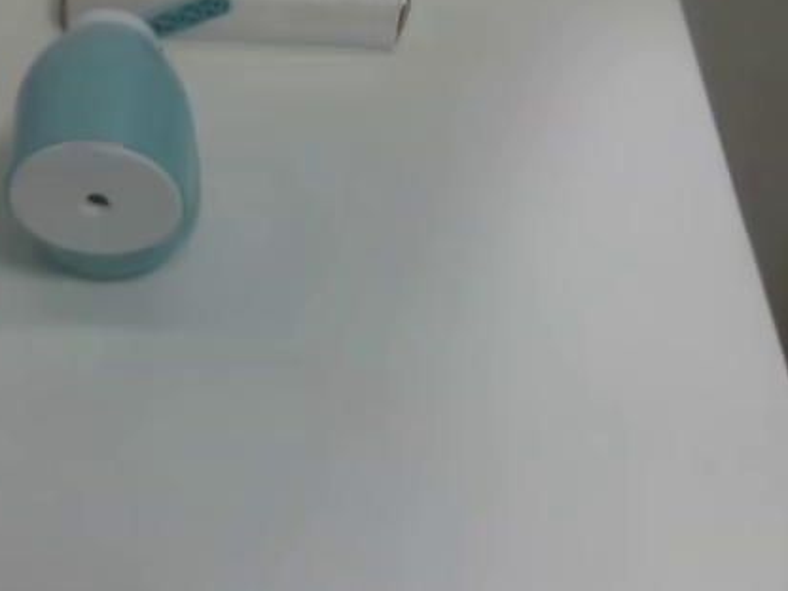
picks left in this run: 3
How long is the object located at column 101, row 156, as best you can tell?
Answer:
10.0 cm
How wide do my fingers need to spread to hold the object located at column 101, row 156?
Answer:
6.4 cm
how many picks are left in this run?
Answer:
3 picks
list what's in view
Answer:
A teal object with a white oval face, a teal strip with dark marks, a long white box-like item and a pale tabletop.
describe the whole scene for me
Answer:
A pale, mostly empty tabletop fills the frame, with its right edge running down beside a darker grey area. At the upper left is a rounded teal object with a white oval face that has a small dark spot on it. Behind it, a long white box-like item and a teal strip with dark marks are partly visible at the top.
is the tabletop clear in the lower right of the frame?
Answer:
Yes, it's clear there.
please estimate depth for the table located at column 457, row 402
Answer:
43.5 cm
